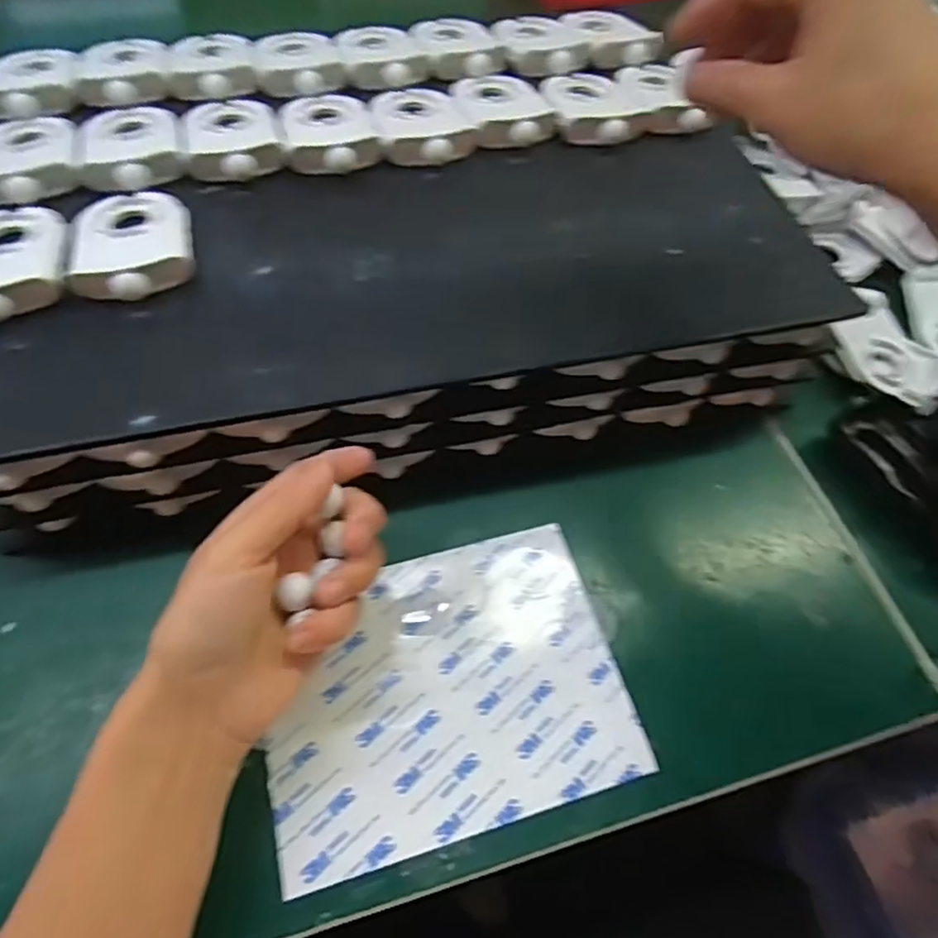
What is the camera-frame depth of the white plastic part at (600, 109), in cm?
43.0
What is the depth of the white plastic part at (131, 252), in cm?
34.1
